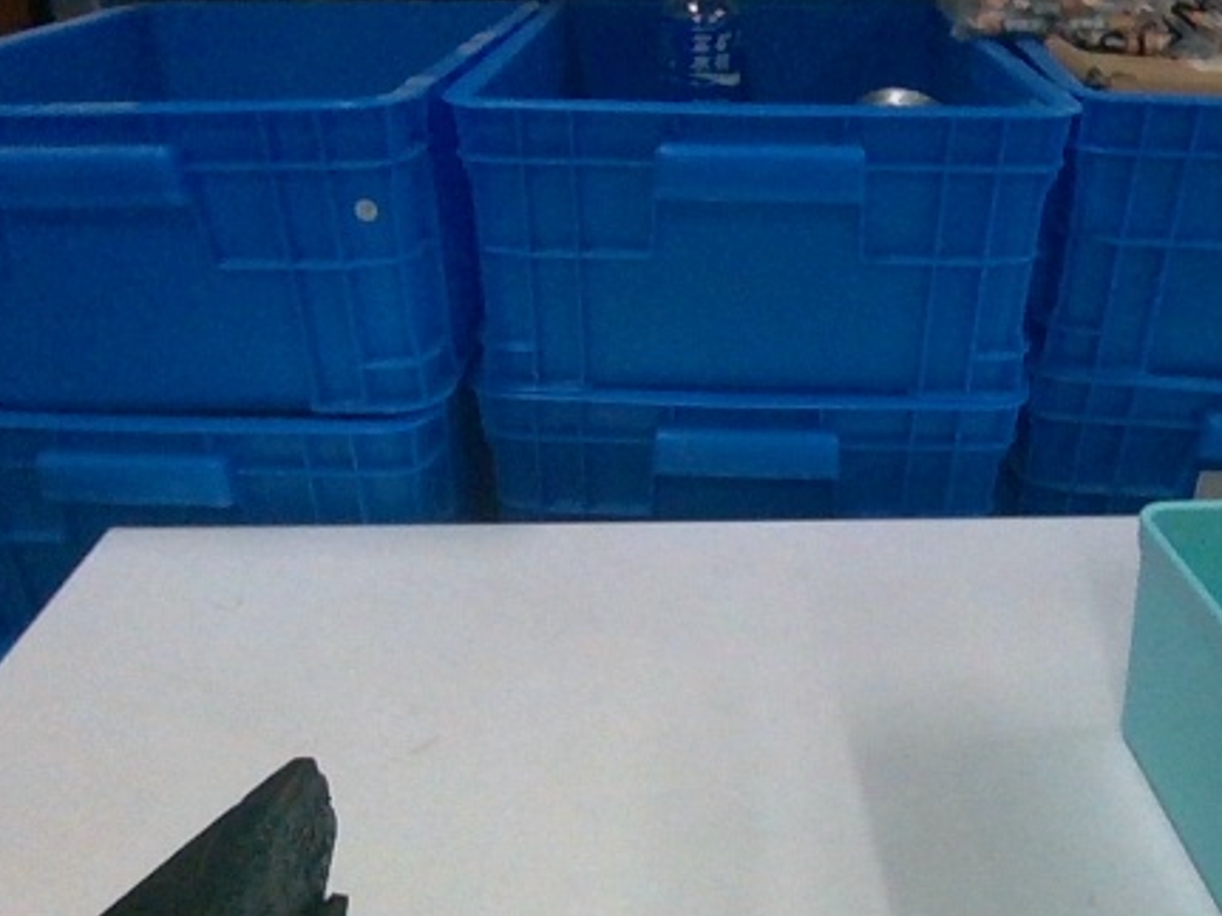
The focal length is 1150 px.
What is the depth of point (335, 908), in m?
0.097
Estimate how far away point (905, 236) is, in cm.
58.0
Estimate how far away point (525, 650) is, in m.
0.517
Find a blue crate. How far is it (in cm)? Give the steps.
Pixel: (800, 239)
Edge pixels: (474, 194), (1044, 194)
Size in the image = 1044 - 474 = 570 px
Physical size: about 28.5 cm
Distance = focal length * physical size / size in the image = 1150 * 28.5 / 570 = 57.5 cm
